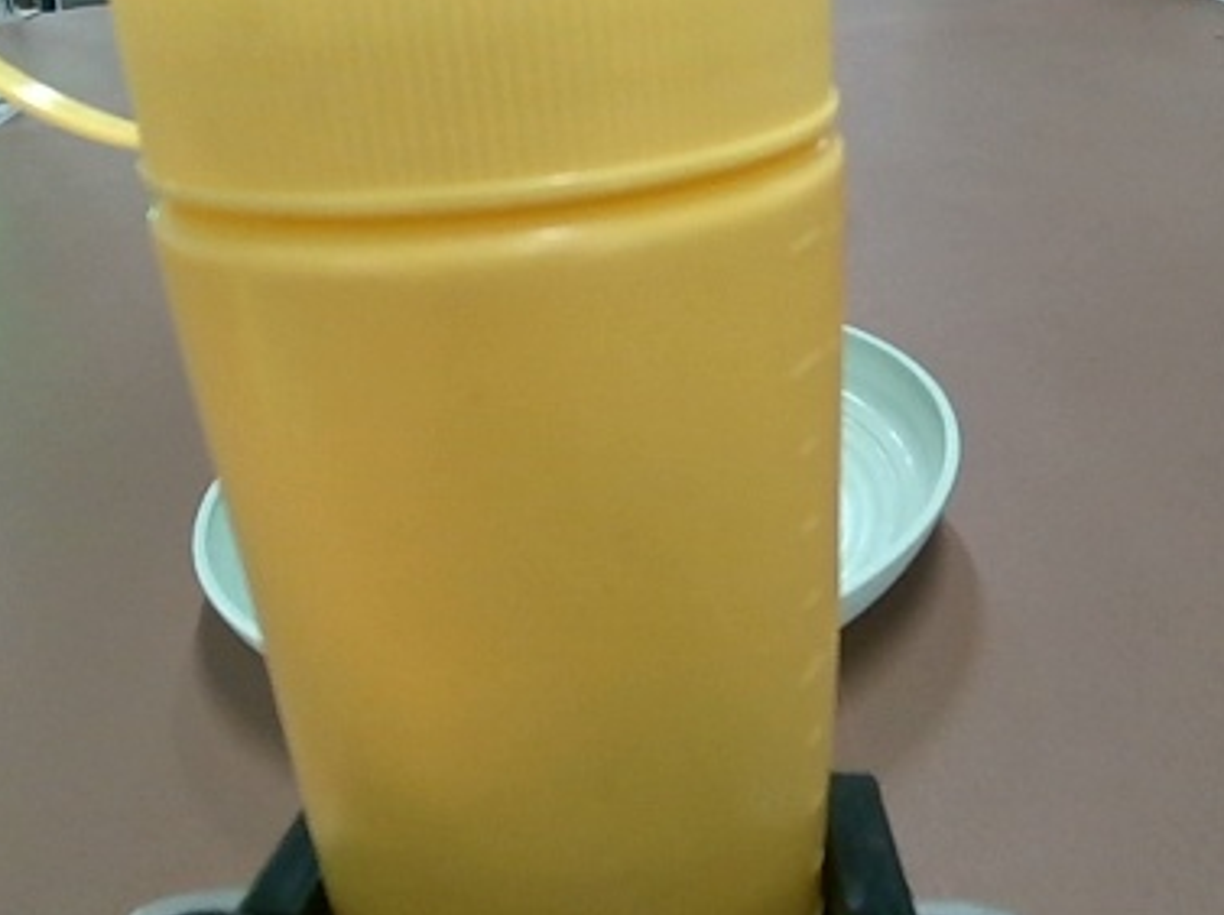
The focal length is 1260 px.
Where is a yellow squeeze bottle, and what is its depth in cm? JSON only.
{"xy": [495, 180], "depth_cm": 7.5}
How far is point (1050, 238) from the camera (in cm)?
51.5
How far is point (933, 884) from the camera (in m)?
0.227
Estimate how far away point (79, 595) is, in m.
0.345
